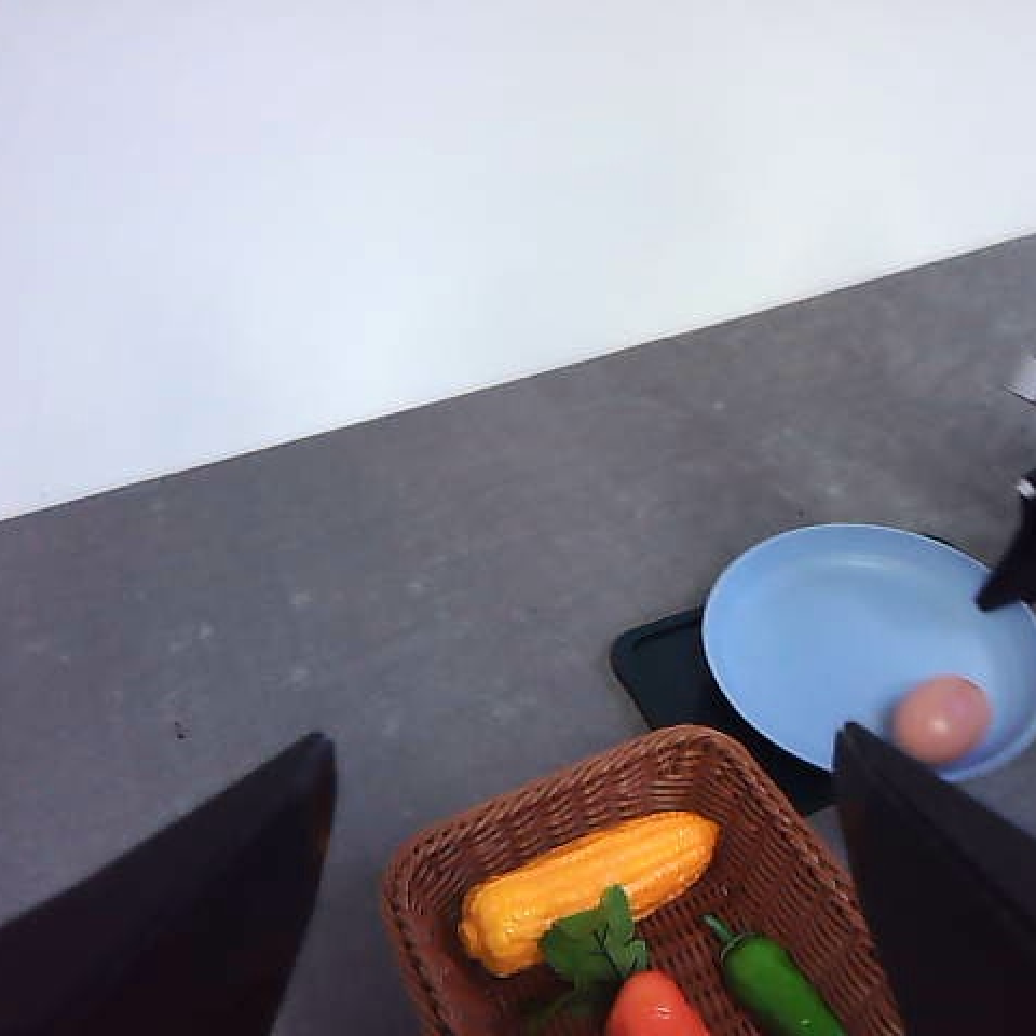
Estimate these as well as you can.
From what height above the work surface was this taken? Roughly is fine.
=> 0.49 m
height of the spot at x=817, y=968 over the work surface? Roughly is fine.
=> 0.03 m
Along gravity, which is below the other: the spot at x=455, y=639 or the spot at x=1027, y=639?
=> the spot at x=455, y=639
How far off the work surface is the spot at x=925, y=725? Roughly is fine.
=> 0.03 m
